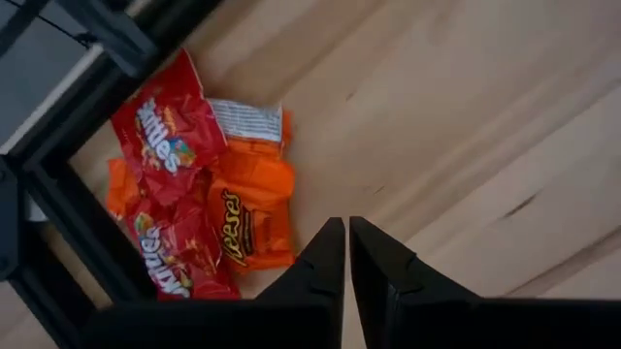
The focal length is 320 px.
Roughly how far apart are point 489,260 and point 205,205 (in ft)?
0.54

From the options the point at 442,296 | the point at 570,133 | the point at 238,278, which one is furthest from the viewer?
the point at 238,278

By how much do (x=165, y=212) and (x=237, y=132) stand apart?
6.2 cm

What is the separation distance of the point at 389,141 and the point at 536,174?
0.08 metres

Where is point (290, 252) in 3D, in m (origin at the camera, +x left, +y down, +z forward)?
(0.013, 0.044, 0.184)

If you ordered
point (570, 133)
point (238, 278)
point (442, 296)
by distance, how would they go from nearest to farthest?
point (442, 296)
point (570, 133)
point (238, 278)

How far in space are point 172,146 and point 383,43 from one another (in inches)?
5.14

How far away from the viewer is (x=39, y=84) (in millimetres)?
213

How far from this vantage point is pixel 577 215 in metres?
0.17

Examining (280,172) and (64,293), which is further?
(64,293)

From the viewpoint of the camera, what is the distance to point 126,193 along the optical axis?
19.3 cm

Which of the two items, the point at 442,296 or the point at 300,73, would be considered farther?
the point at 300,73

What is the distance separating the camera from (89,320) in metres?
0.21

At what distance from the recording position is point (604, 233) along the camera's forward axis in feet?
0.54

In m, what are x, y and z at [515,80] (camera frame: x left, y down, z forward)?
(-0.109, -0.052, 0.167)

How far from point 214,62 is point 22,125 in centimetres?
13.3

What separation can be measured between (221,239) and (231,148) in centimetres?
5.2

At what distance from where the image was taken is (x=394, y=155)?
0.590 ft

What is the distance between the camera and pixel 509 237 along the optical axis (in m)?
0.17

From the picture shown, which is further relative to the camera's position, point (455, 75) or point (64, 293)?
point (64, 293)

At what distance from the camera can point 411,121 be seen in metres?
0.18

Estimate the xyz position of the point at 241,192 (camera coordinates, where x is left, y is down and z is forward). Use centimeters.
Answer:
(3.9, 0.8, 17.0)

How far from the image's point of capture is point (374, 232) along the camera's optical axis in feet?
0.30
